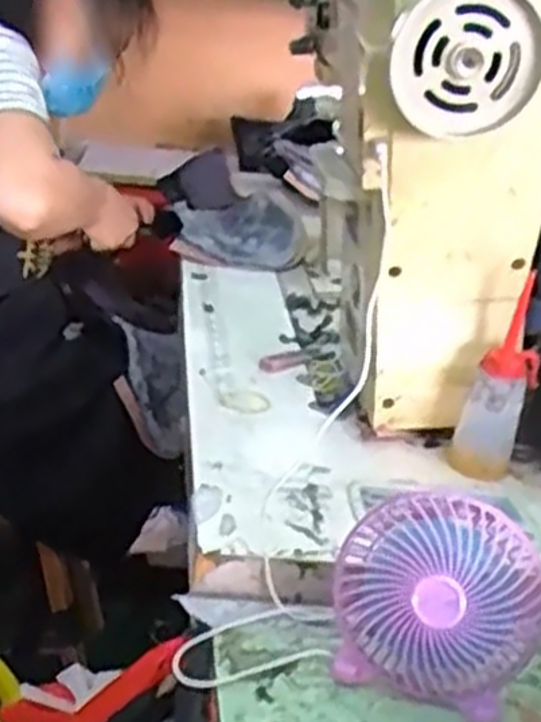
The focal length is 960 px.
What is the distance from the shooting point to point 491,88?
72.9 cm

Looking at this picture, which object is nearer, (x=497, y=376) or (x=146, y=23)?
(x=497, y=376)

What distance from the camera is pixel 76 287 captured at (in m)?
1.395

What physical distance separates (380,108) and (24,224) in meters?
0.411

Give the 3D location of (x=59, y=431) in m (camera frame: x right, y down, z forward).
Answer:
(-0.272, 0.091, 1.223)

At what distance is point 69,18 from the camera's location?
4.023 ft

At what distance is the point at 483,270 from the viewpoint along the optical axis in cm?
84.8

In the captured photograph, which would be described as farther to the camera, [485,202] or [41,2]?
[41,2]

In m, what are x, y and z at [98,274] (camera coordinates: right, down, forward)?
(-0.254, -0.129, 1.407)

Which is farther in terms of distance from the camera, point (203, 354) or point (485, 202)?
point (203, 354)

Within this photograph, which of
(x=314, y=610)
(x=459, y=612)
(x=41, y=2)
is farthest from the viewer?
(x=41, y=2)

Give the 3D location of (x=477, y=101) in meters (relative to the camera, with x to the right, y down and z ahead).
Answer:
(0.152, -0.193, 0.733)

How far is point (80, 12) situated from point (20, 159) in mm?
272

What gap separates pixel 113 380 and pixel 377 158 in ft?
1.824

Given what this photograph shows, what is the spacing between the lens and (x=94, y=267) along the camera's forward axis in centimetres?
140.3

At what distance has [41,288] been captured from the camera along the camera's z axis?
127.4cm

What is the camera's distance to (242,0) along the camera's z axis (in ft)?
6.186

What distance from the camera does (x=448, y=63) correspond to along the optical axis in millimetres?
720

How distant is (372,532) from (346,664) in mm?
89

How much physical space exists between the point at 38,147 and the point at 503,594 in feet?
2.325

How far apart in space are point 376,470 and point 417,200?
0.239 m

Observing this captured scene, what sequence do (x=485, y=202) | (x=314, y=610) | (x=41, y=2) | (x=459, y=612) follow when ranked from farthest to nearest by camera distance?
1. (x=41, y=2)
2. (x=485, y=202)
3. (x=314, y=610)
4. (x=459, y=612)

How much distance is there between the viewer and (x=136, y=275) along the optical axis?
4.738 ft
